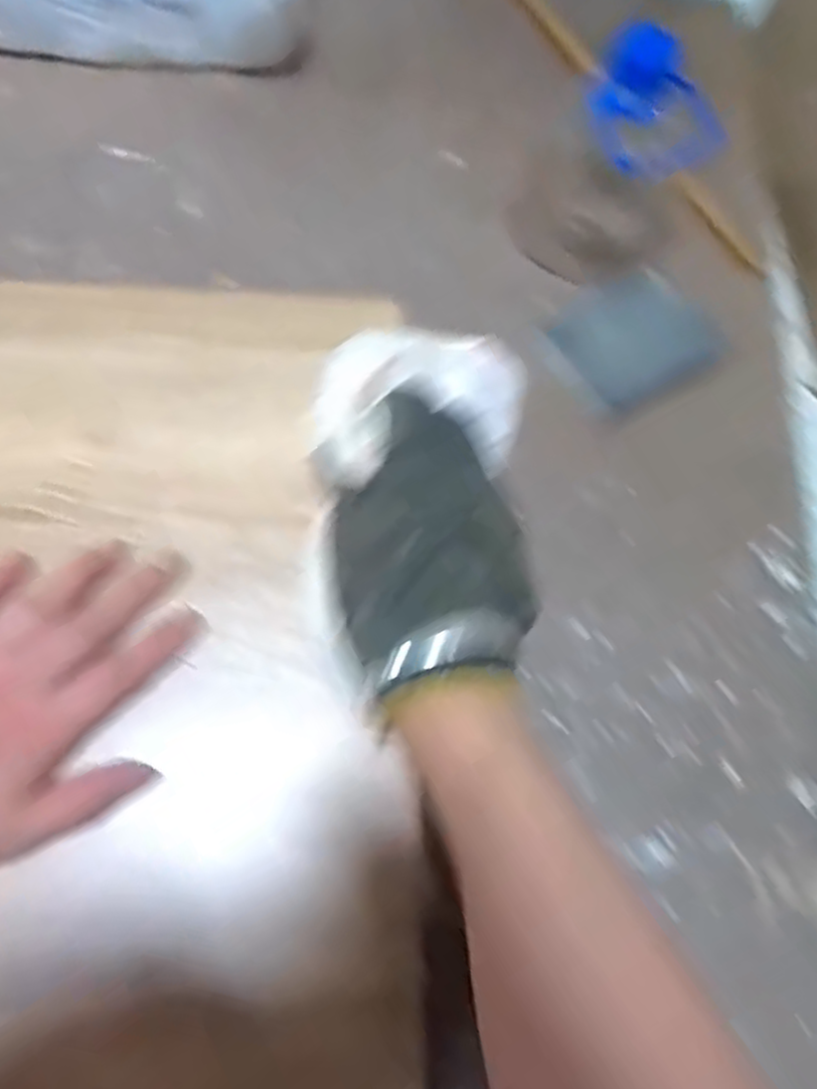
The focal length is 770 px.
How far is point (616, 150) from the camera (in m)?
0.415
